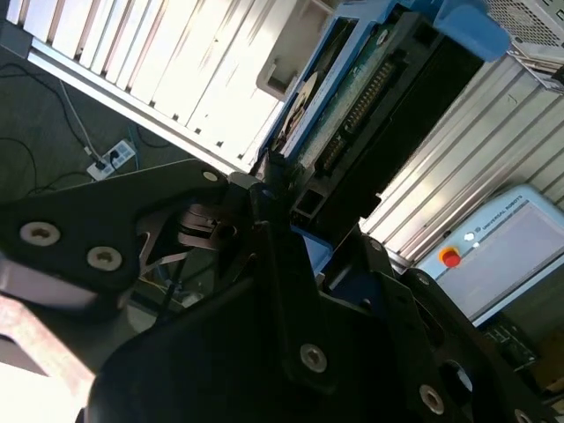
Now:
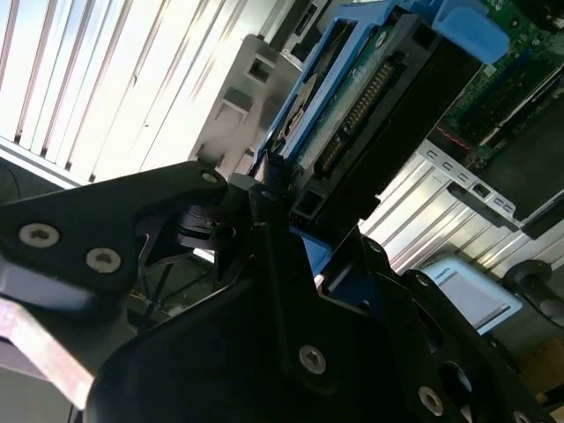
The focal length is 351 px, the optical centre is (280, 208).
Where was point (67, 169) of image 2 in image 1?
[127, 92]
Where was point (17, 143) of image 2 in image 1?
[76, 61]
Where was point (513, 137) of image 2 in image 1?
out of view
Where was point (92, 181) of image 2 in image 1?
[151, 106]
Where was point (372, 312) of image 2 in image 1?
on the gripper
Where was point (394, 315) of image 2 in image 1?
on the gripper
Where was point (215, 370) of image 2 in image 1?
on the gripper
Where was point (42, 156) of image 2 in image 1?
[102, 76]
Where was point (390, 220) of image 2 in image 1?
[460, 147]
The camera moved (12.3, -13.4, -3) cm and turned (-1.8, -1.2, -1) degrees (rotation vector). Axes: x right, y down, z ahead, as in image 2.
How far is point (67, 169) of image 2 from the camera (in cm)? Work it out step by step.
Match in image 1: (127, 92)
Lens distortion: small
With the camera's turn undone = (127, 92) rotated by (1.8, 1.2, 1) degrees = (136, 78)
Shift in y = 78 - 169 = -91 px
Pixels from centre = 78 - 208 = -130 px
Depth = (focal length × move down - pixels from centre × move ahead) / shift = (351 × (-13.4) - (-130) × (-3)) / (-91) = (-4703.4 - 390) / (-91) = -5093.4 / (-91) = 56.0 cm
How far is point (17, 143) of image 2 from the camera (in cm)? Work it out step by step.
Match in image 1: (76, 61)
Lens distortion: small
With the camera's turn undone = (76, 61) rotated by (1.8, 1.2, 1) degrees = (86, 46)
Shift in y = 46 - 143 = -97 px
Pixels from centre = 46 - 208 = -162 px
Depth = (focal length × move down - pixels from centre × move ahead) / shift = (351 × (-13.4) - (-162) × (-3)) / (-97) = (-4703.4 - 486) / (-97) = -5189.4 / (-97) = 53.5 cm
